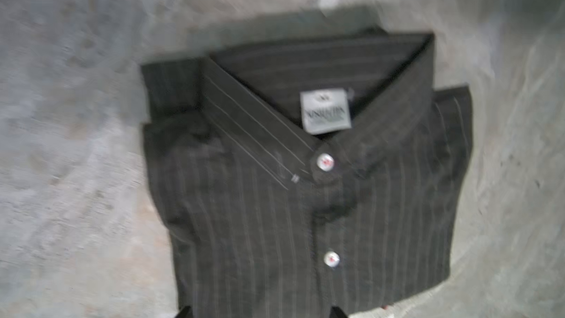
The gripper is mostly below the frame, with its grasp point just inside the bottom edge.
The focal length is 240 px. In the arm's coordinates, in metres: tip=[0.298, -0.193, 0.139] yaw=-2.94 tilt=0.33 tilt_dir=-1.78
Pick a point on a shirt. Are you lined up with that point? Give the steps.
Shirt: pixel (311, 203)
Spot straight below the gripper: (241, 225)
Gap right in the picture ≈ 0.058 m
Gap up in the picture ≈ 0.017 m
Picture right, in the arm's axes = (cos(yaw), sin(yaw)) = (cos(-2.94), sin(-2.94)) = (-0.980, -0.200)
Picture up, in the arm's axes = (-sin(yaw), cos(yaw)) = (0.200, -0.980)
Move = gap right × picture right + gap up × picture up = 0.058 × (-0.980, -0.200) + 0.017 × (0.200, -0.980) = (-0.053, -0.028) m
Target = tip + move = (0.298, -0.193) + (-0.053, -0.028) = (0.245, -0.221) m
Distance to move = √((-0.053)² + (-0.028)²) = 0.060 m
Lined up (within 0.02 m)? 0.060 ≥ 0.02, so no
